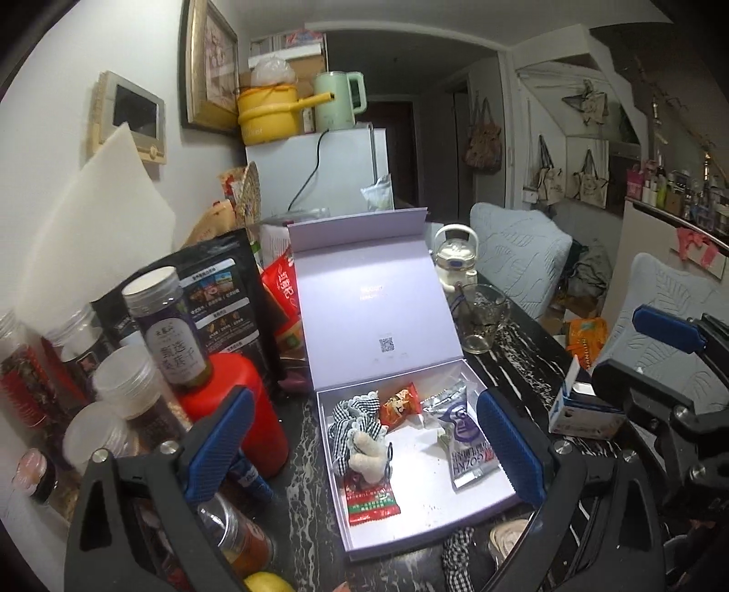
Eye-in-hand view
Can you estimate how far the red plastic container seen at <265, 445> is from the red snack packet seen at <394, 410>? Around 17.4 cm.
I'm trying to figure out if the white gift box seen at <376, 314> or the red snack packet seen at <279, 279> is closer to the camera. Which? The white gift box is closer.
